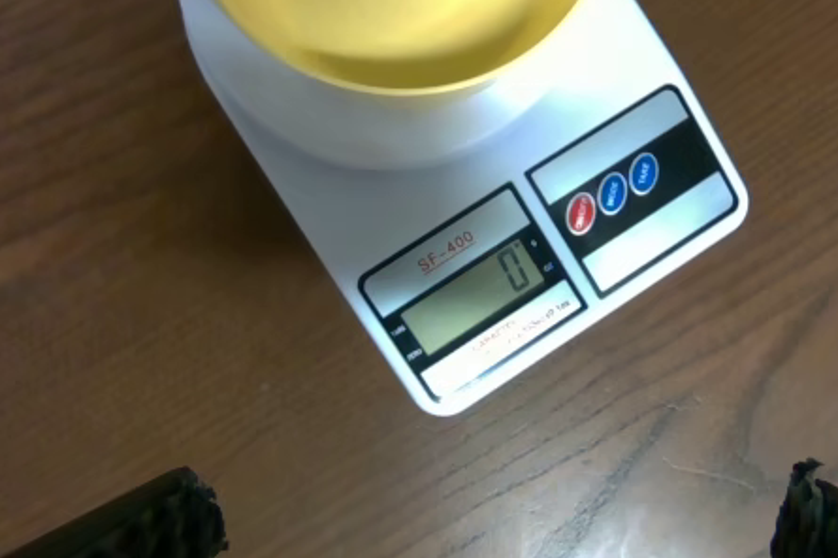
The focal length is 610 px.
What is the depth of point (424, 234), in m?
0.222
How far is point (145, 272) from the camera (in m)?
0.235
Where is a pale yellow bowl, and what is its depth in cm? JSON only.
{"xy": [390, 25], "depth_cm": 20.2}
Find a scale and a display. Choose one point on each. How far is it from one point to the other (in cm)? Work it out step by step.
Scale: pixel (499, 210), depth ≈ 22.4 cm
Display: pixel (473, 296), depth ≈ 22.5 cm
Difference across the image ≈ 3.3 cm
Depth difference = 22.5 - 22.4 = 0.1 cm
Total distance = sqrt(difference across the image^2 + depth difference^2) = sqrt(3.3^2 + 0.1^2) = 3.3 cm
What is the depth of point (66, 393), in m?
0.231
